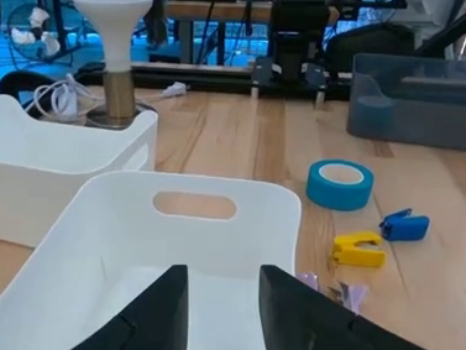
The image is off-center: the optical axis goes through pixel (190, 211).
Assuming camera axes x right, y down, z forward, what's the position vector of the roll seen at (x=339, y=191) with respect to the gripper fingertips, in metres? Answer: (0.131, -0.039, 0.268)
